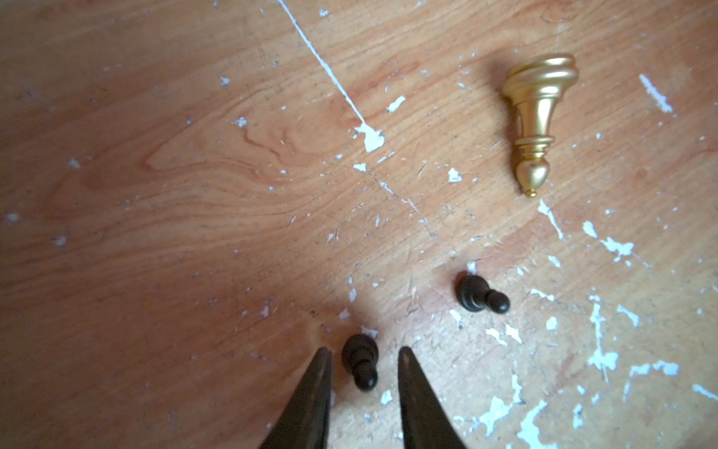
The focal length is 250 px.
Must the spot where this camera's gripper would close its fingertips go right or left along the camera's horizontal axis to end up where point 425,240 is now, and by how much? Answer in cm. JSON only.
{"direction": "right", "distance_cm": 2.9}

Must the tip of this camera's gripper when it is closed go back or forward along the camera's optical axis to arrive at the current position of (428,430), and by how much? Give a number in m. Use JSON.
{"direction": "back", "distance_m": 0.035}

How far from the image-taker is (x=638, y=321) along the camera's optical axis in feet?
0.438

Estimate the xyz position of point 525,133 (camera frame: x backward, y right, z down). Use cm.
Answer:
(-12.1, 7.8, -3.7)

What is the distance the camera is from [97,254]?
97mm

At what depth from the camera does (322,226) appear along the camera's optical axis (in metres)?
0.111

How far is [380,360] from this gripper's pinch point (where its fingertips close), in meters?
0.019

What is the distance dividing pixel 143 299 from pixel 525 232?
0.564 ft

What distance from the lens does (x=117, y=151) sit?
0.101 metres

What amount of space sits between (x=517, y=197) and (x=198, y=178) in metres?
0.149

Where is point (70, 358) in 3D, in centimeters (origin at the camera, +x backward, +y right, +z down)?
(-9.3, -10.8, 4.9)

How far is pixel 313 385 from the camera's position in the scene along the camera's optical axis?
0.074 metres

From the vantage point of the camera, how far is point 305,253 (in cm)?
10.9

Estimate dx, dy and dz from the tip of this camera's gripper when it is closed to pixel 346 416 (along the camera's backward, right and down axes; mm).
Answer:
(-11, -7, 29)

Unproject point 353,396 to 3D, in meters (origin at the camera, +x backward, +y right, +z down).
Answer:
(-0.108, -0.004, 0.072)

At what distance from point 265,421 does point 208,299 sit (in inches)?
2.04

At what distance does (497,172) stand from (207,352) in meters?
0.151

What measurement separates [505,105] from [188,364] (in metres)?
0.182

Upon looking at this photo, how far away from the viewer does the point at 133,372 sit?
9.6 centimetres

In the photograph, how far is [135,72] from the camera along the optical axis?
0.104 m

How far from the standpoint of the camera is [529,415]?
0.120m

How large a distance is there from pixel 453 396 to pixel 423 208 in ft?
0.267

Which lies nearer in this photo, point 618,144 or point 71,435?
point 71,435

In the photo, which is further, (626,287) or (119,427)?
(626,287)

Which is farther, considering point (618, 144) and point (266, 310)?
point (618, 144)
